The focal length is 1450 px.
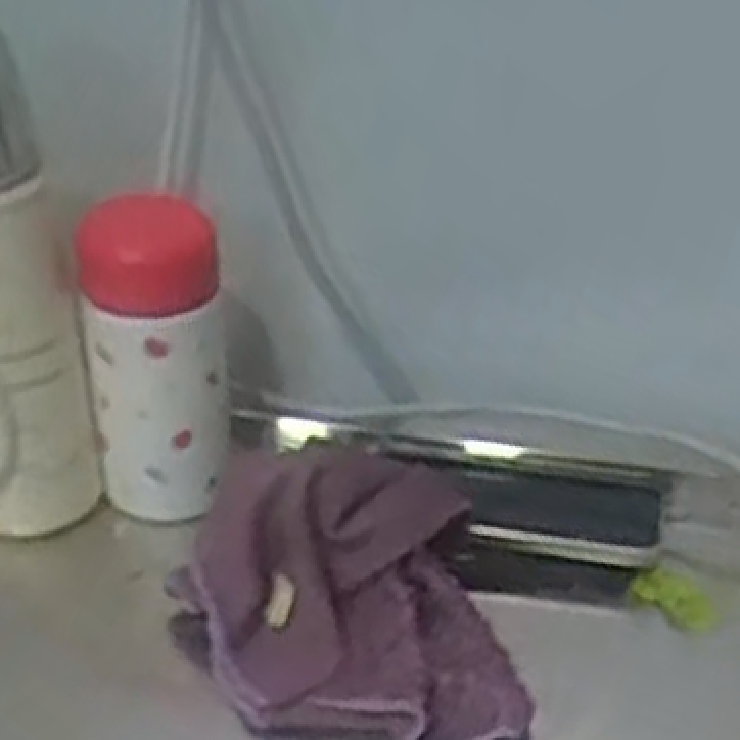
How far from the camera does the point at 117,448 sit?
0.750 m

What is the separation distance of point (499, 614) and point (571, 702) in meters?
0.083

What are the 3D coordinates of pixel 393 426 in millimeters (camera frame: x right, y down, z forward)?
(14, 33, 835)

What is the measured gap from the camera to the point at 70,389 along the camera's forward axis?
72.8cm

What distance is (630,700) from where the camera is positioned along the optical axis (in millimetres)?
654

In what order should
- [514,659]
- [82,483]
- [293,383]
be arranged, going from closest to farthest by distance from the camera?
[514,659], [82,483], [293,383]

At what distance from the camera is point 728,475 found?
0.772 metres

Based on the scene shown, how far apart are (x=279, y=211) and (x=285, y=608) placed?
0.214 meters

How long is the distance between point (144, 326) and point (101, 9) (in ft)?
0.521

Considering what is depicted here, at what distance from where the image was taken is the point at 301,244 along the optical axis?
789 mm

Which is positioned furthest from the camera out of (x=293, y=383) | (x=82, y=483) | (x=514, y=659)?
(x=293, y=383)

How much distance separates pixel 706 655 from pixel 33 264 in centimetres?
36.4

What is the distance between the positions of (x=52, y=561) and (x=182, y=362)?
0.142 metres

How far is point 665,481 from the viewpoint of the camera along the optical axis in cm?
79.5

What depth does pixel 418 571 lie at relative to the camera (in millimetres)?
689

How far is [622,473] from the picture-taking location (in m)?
0.795

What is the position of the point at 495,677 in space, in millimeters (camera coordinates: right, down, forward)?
(57, 141, 655)

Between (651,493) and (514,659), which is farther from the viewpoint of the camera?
(651,493)

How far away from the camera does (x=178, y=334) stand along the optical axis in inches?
28.09

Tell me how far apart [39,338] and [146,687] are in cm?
23.0

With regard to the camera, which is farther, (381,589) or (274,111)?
(274,111)

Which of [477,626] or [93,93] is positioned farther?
[93,93]

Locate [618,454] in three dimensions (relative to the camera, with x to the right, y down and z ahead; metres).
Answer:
(0.137, 0.047, 0.792)
